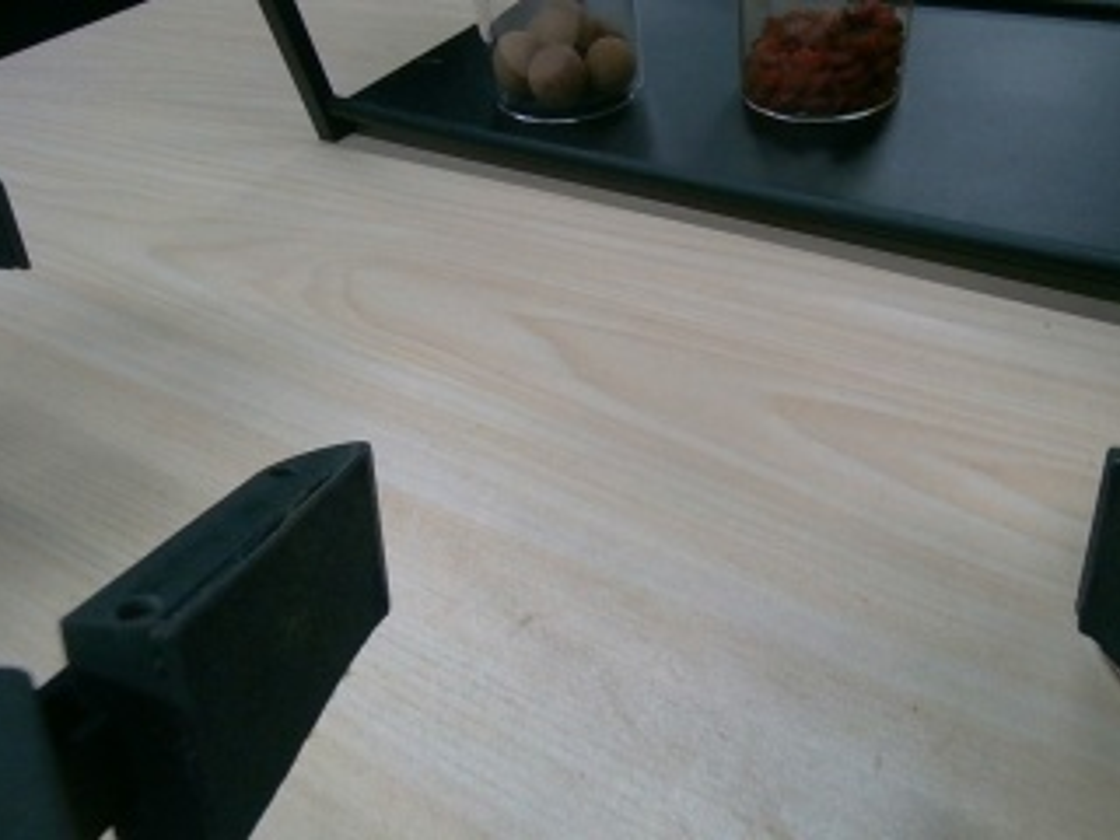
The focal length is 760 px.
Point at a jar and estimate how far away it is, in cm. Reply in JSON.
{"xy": [820, 43], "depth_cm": 27.1}
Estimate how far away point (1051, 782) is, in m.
0.133
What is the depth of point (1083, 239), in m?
0.228
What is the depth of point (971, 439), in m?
0.187
